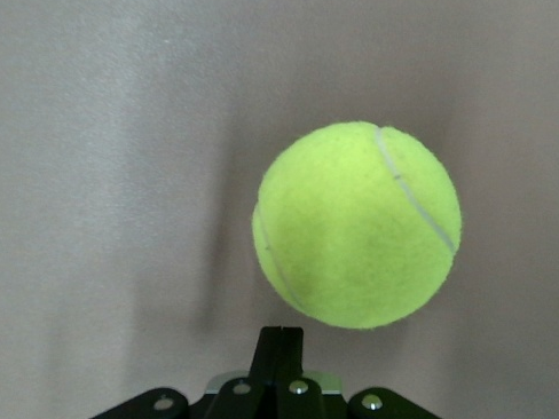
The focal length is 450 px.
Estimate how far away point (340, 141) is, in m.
0.118
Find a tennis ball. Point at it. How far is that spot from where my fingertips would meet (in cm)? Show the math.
Where the fingertips would meet: at (280, 352), depth ≈ 16.4 cm
Tennis ball: at (356, 222), depth ≈ 11.4 cm
Ahead = object depth - fingertip depth = 11.4 - 16.4 = -5.0 cm
Right of the fingertips ≈ 2.3 cm
Down from the fingertips ≈ -5.3 cm
Straight-line distance = √(ahead² + right² + down²) = √((-5.0)² + 2.3² + (-5.3)²) = 7.6 cm
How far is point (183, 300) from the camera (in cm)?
15.6
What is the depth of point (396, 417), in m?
0.103
